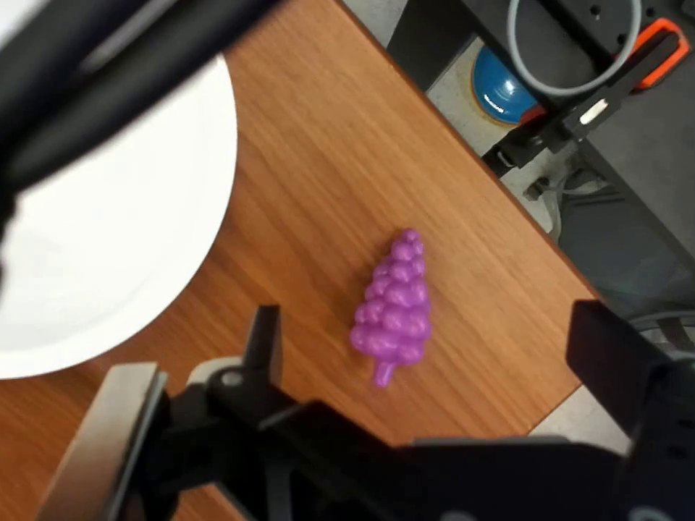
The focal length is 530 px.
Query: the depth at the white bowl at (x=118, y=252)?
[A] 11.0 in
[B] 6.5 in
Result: [A] 11.0 in
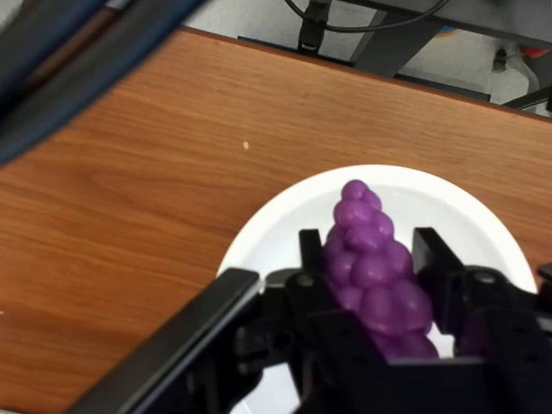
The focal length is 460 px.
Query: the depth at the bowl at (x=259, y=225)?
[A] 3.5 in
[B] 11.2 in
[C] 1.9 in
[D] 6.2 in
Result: [B] 11.2 in
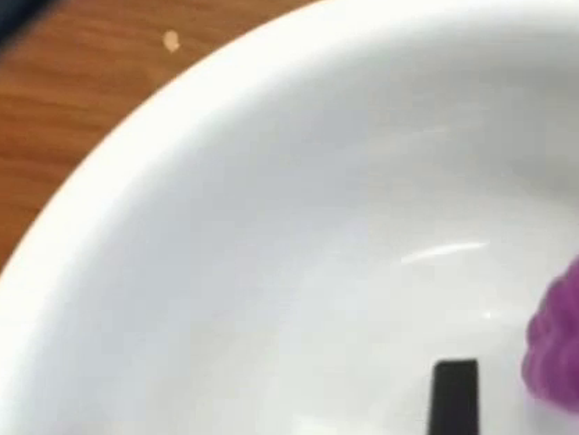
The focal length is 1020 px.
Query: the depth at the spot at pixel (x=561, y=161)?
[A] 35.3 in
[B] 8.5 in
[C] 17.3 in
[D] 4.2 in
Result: [B] 8.5 in
